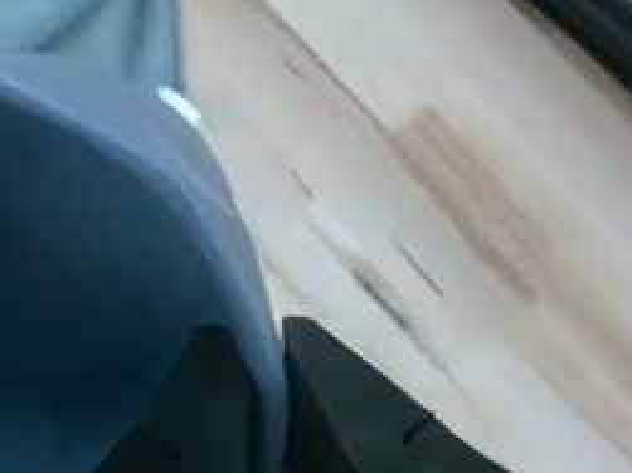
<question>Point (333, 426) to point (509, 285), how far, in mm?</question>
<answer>282 mm</answer>
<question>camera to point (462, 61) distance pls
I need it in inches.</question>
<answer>15.0 in</answer>
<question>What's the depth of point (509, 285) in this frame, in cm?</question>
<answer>34.8 cm</answer>
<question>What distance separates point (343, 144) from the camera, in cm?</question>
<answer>36.2 cm</answer>
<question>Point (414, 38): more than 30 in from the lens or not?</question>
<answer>Nope</answer>
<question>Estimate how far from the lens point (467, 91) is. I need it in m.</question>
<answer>0.376 m</answer>
